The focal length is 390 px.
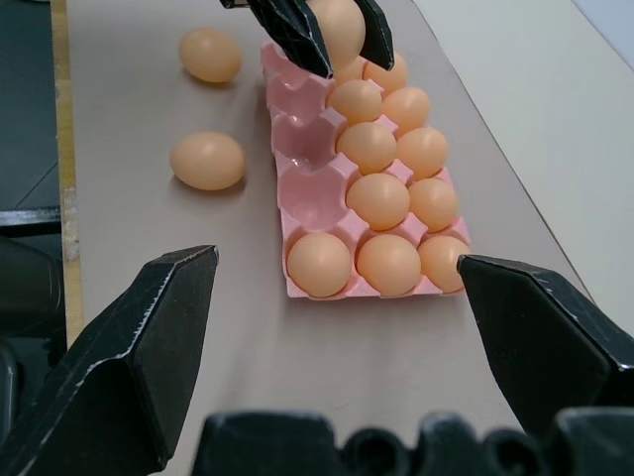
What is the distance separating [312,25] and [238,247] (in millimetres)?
139

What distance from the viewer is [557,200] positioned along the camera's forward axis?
38.1cm

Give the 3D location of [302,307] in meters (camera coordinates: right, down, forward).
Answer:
(-0.007, 0.045, 0.252)

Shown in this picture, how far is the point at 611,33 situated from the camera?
0.638 meters

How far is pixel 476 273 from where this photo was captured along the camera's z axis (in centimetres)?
9.3

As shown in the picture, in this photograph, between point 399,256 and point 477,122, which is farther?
point 477,122

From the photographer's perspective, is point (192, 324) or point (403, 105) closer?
point (192, 324)

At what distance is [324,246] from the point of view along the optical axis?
23.1 cm

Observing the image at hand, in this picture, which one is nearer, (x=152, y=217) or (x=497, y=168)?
(x=152, y=217)

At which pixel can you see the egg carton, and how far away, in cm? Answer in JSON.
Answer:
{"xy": [369, 290], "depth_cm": 23.9}

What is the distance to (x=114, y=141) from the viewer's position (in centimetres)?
27.1

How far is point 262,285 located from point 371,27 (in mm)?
175

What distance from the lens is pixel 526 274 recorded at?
0.075 metres

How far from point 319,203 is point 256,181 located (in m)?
0.051

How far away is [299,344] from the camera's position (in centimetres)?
24.0

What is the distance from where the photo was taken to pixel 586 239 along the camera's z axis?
0.366 m

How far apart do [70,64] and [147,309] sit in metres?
0.310

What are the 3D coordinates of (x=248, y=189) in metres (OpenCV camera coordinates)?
(-0.047, -0.034, 0.284)
